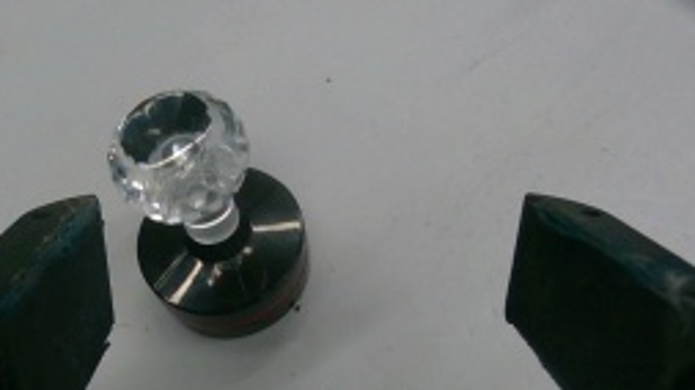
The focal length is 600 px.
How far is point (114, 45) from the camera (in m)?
0.260
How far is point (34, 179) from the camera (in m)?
0.232
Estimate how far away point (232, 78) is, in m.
0.243
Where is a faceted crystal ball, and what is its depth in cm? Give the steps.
Pixel: (177, 155)
Endpoints: (112, 148), (245, 170)
Size in the image = √((245 - 112)² + (170 - 148)²) = 135 px
Physical size ≈ 3.2 cm
Distance from the camera = focal length · physical size / size in the image = 600 · 3.2 / 135 = 14.2 cm
